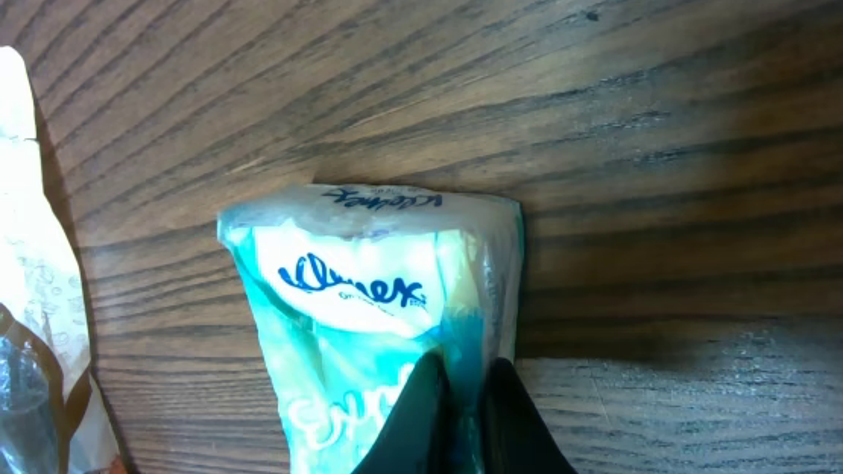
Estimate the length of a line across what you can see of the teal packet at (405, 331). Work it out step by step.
Physical size ≈ 5.2 cm
Endpoints: (258, 331), (514, 331)
Apparent size = 514 - 258 = 256 px
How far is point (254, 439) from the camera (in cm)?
15.6
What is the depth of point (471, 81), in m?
0.090
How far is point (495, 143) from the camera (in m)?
0.092
